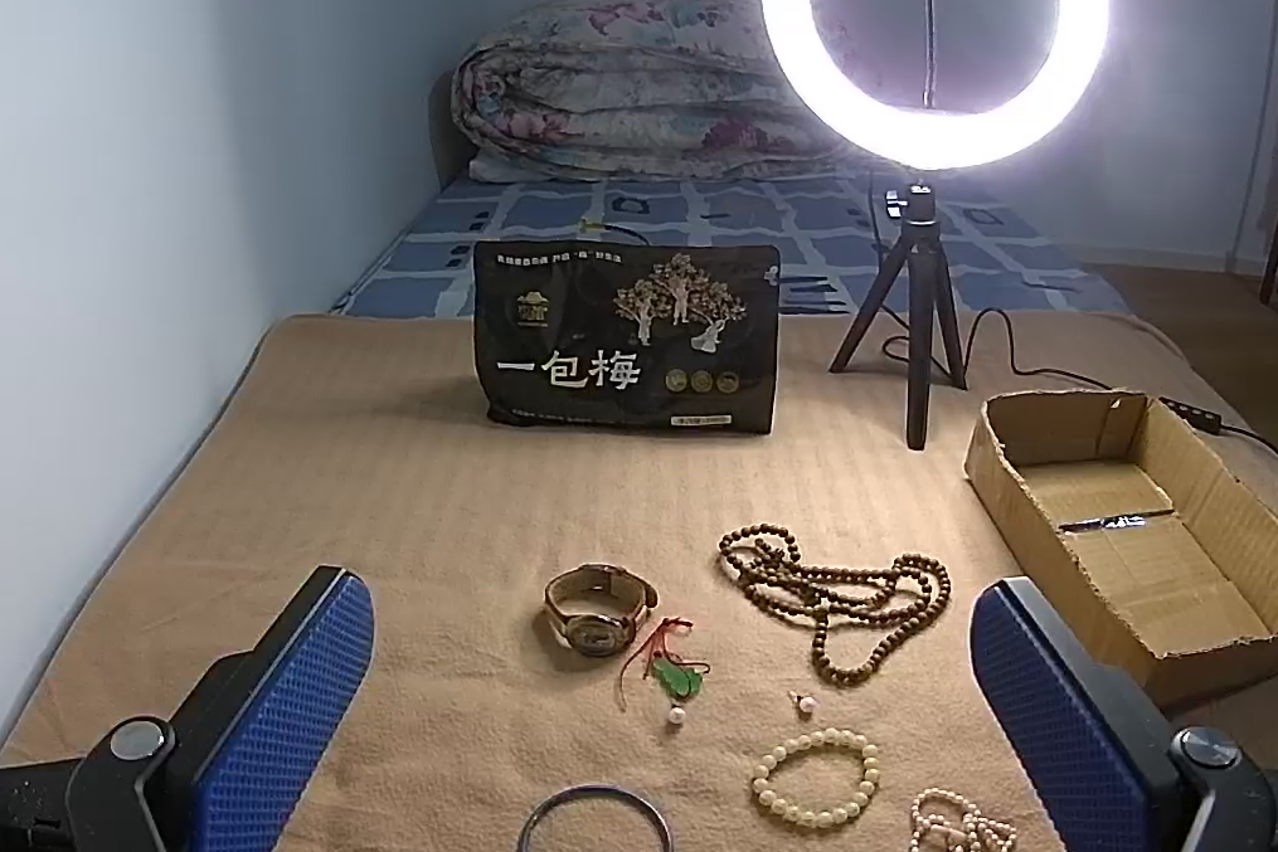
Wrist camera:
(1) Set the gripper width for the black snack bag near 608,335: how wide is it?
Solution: 0.142 meters
